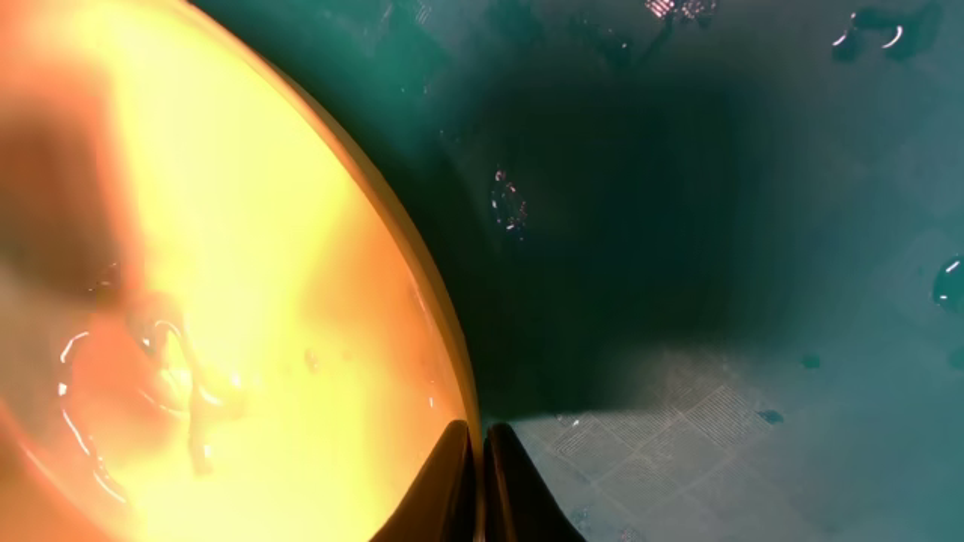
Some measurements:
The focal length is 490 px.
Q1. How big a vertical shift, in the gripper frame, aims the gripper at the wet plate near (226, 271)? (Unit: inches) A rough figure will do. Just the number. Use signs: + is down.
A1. -1

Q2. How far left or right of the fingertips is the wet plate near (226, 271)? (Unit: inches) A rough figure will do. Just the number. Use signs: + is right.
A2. -2

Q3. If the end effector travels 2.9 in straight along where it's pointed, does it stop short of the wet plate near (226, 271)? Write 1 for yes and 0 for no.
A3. 0

